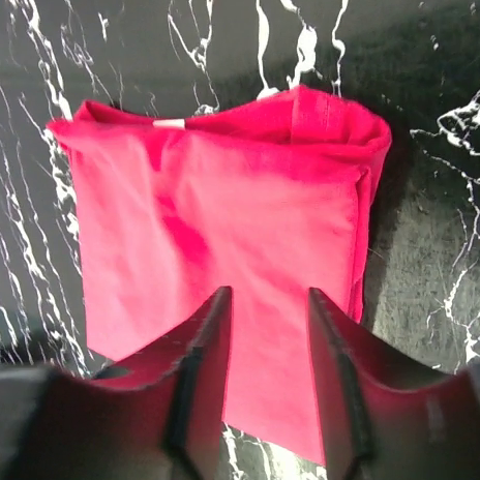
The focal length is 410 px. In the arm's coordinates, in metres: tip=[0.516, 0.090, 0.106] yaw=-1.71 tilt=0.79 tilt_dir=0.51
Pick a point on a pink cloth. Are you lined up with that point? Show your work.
Pink cloth: at (249, 197)
Going straight down, the gripper lands at: (336, 251)
Offset right in the picture ≈ -0.047 m
Offset up in the picture ≈ 0.025 m
Picture right, in the arm's axes = (cos(yaw), sin(yaw)) = (cos(-1.71), sin(-1.71)) = (-0.139, -0.990)
Picture up, in the arm's axes = (-sin(yaw), cos(yaw)) = (0.990, -0.139)
Move = offset right * picture right + offset up * picture up = -0.047 * (-0.139, -0.990) + 0.025 * (0.990, -0.139) = (0.031, 0.043) m
Target = tip + move = (0.516, 0.090) + (0.031, 0.043) = (0.547, 0.133) m
Length of the move = sqrt(0.031^2 + 0.043^2) = 0.053 m
Lined up (within 0.02 m)? 0.053 >= 0.02, so no
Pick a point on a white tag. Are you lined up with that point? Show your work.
White tag: at (163, 123)
Going straight down, the gripper lands at: (336, 251)
Offset right in the picture ≈ -0.125 m
Offset up in the picture ≈ 0.063 m
Picture right, in the arm's axes = (cos(yaw), sin(yaw)) = (cos(-1.71), sin(-1.71)) = (-0.139, -0.990)
Picture up, in the arm's axes = (-sin(yaw), cos(yaw)) = (0.990, -0.139)
Move = offset right * picture right + offset up * picture up = -0.125 * (-0.139, -0.990) + 0.063 * (0.990, -0.139) = (0.080, 0.115) m
Target = tip + move = (0.516, 0.090) + (0.080, 0.115) = (0.596, 0.205) m
Length of the move = sqrt(0.080^2 + 0.115^2) = 0.140 m
Lined up (within 0.02 m)? 0.140 >= 0.02, so no
